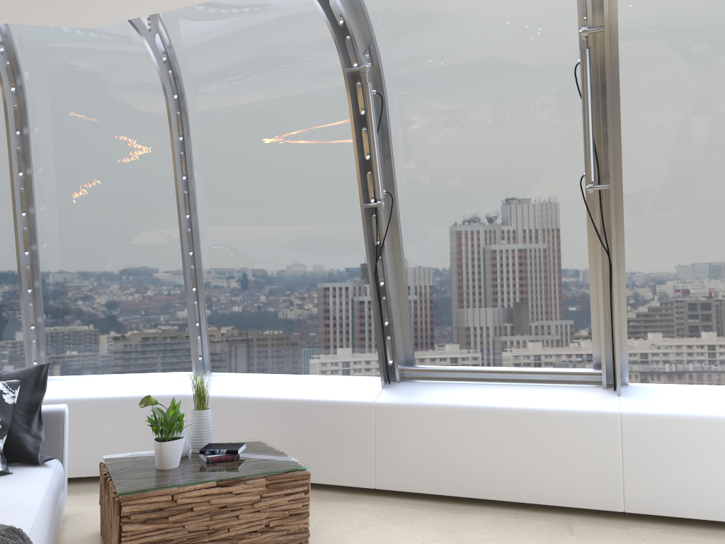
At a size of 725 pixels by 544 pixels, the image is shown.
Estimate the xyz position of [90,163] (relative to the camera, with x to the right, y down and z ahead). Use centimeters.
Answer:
(-207, -83, 480)

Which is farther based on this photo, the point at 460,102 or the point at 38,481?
the point at 460,102

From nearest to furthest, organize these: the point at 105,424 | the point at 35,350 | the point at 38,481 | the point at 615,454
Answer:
the point at 38,481, the point at 615,454, the point at 105,424, the point at 35,350

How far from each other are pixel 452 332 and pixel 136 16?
2838 mm

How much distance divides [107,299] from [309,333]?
167 cm

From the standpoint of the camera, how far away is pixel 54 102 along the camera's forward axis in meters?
4.63

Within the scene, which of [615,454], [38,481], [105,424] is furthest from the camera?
[105,424]

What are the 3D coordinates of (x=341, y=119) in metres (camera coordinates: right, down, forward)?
(-0.15, -1.07, 4.41)

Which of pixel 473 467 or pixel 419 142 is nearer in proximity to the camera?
pixel 473 467

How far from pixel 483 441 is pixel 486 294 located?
3.27ft

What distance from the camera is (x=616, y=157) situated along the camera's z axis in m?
3.82

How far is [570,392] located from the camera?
13.1 ft

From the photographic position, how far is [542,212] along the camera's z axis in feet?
13.4

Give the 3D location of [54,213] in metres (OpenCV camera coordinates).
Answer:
(-2.37, -0.45, 4.83)

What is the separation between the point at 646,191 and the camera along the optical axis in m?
3.85

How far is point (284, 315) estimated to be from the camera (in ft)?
16.2

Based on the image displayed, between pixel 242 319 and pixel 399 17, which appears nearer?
pixel 399 17

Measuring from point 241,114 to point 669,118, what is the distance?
288cm

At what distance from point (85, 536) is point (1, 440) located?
742 millimetres

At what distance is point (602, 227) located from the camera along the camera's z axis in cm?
395

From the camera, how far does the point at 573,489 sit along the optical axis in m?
3.76

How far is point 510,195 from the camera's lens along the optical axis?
413 cm

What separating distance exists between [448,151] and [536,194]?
64cm
